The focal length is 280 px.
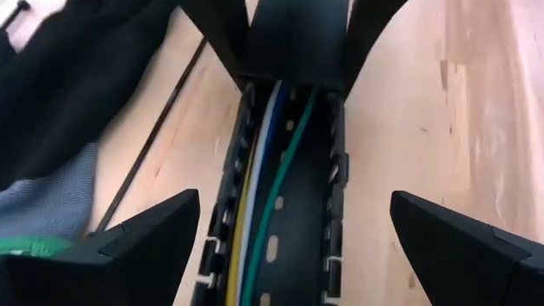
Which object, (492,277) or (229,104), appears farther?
(229,104)

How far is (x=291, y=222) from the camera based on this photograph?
14.0 cm

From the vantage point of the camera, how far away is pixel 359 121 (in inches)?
7.04

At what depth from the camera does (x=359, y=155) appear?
16.9 cm

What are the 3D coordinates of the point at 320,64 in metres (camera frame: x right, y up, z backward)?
(0.023, 0.042, -0.134)

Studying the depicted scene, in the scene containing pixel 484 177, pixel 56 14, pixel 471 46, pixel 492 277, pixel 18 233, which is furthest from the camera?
pixel 471 46

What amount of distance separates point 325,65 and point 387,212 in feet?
0.283

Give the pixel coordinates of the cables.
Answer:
(253, 196)

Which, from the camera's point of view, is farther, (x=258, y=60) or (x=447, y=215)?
(x=258, y=60)

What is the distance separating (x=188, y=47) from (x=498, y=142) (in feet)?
0.717

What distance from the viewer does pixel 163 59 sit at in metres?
0.202

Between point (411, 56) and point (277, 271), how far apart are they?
17.6cm

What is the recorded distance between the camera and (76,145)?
0.524 feet

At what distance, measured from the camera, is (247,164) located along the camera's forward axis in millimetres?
130

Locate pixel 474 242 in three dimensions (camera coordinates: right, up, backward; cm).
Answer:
(5.0, -2.2, -6.7)

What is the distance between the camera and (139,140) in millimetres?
173

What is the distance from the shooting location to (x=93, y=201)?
0.514 ft

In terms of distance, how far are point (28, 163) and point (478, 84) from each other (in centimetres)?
28.2
